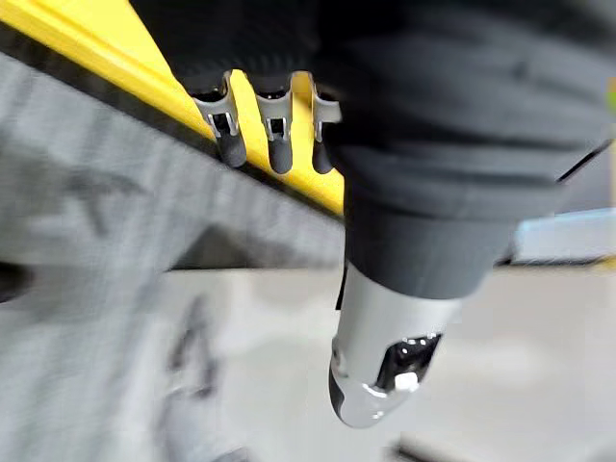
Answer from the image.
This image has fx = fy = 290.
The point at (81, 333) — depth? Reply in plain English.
0.470m, roughly.
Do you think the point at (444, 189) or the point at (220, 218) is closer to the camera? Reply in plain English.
Closer: the point at (444, 189)
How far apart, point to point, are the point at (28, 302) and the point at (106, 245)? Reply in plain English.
They're about 0.132m apart.
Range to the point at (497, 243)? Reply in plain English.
Maybe 0.064m.
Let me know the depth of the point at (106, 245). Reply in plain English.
Somewhere near 0.507m.
